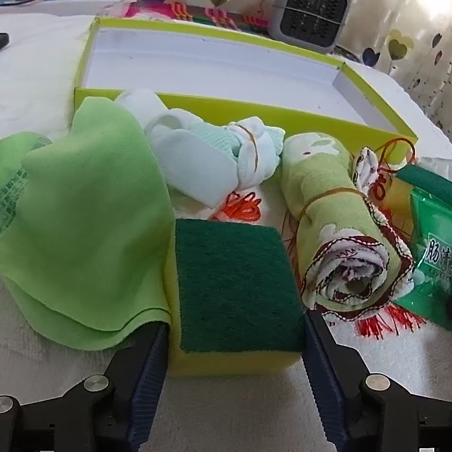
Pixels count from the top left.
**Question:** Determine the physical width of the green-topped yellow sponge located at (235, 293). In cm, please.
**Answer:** ~4.7 centimeters

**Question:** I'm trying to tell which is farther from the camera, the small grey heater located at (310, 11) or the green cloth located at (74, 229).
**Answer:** the small grey heater

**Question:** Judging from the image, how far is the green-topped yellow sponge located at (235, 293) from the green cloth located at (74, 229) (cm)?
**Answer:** ~6.2 centimeters

